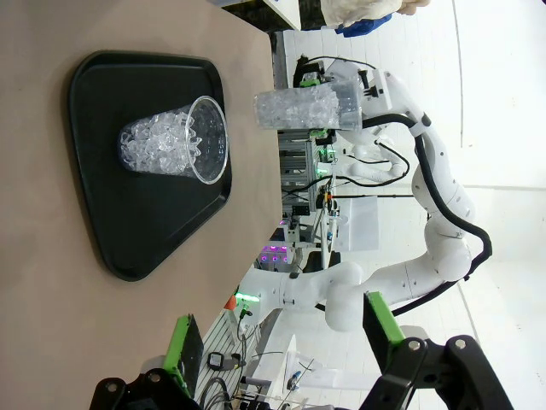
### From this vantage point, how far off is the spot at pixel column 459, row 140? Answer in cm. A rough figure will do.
340

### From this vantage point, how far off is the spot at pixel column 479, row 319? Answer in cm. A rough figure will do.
299

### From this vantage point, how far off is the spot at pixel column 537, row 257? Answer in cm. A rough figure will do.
358

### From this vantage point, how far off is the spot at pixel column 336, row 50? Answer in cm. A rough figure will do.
337

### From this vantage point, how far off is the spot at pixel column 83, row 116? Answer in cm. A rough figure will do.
25

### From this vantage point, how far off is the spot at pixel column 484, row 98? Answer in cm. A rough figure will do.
305

